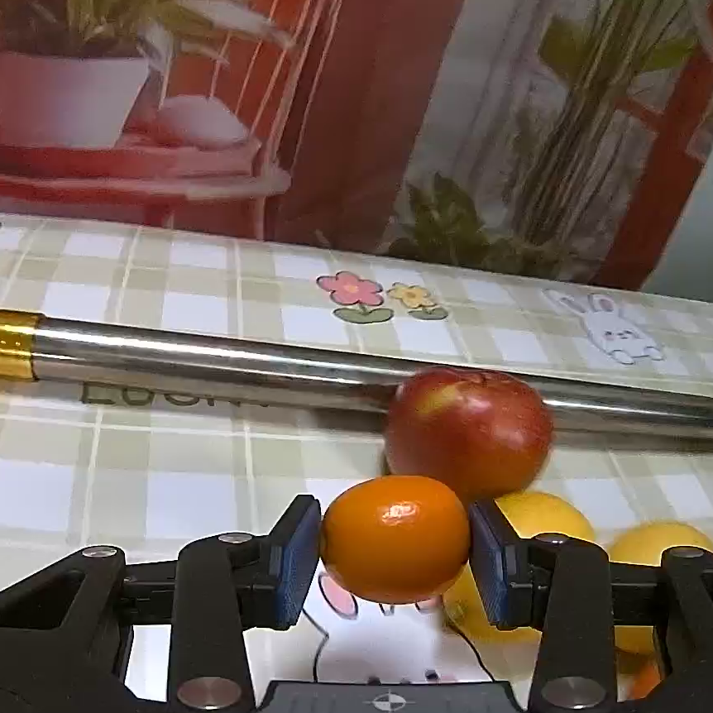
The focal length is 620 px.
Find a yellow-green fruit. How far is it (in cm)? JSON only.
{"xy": [643, 543], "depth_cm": 22.0}
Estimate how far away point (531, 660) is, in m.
0.217
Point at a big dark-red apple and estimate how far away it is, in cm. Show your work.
Position in the image: (477, 431)
Opposite edges: (393, 400), (544, 460)
Size in the image = sqrt((544 - 393)**2 + (460 - 400)**2) = 162 px
Physical size ~ 6.5 cm
Distance = focal length * physical size / size in the image = 620 * 6.5 / 162 = 24.9 cm
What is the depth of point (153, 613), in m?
0.090
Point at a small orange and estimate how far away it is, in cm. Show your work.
Position in the image: (394, 538)
Opposite edges: (394, 476), (394, 604)
Size in the image = 604 - 476 = 128 px
Physical size ~ 3.1 cm
Distance = focal length * physical size / size in the image = 620 * 3.1 / 128 = 15.0 cm
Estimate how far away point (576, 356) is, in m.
0.400
